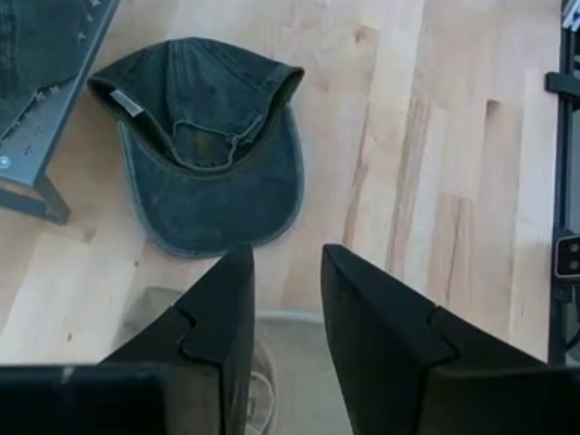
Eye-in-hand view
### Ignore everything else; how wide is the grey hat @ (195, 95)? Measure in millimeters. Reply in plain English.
The real-world width of the grey hat @ (195, 95) is close to 173 millimetres.

